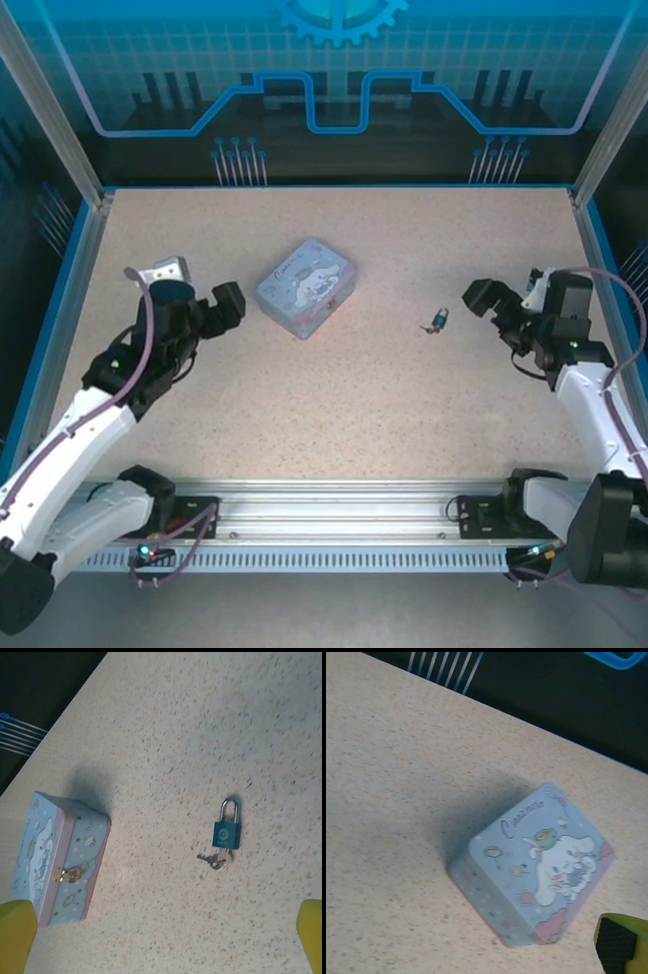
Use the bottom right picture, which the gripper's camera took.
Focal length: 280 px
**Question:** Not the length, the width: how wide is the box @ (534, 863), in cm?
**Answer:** Close to 12.8cm.

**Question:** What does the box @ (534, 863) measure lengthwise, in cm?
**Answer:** That's around 18.5cm.

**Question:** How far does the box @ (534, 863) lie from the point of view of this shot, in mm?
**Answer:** 300mm.

